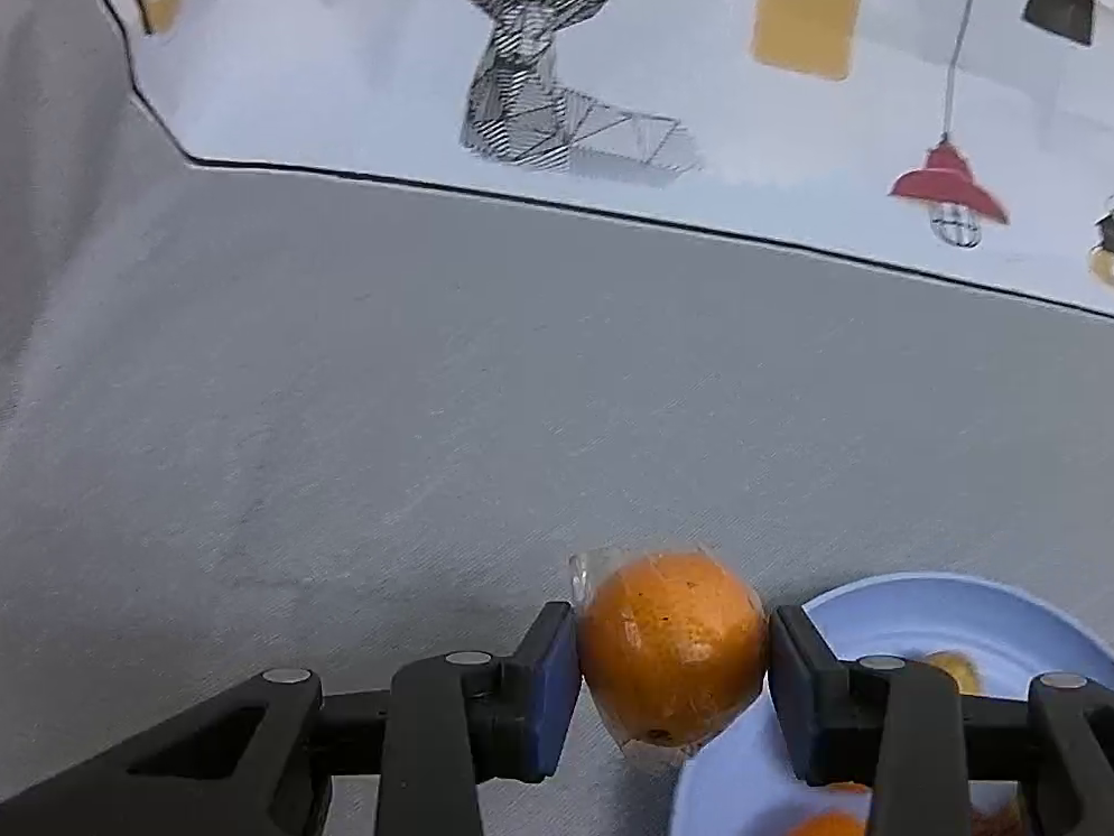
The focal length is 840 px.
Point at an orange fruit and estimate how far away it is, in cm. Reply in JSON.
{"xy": [669, 631], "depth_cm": 13.9}
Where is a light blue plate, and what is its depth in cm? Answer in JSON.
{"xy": [737, 798], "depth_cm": 22.7}
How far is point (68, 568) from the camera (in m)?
0.211
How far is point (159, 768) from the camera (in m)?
0.069
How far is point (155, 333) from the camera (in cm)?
27.4
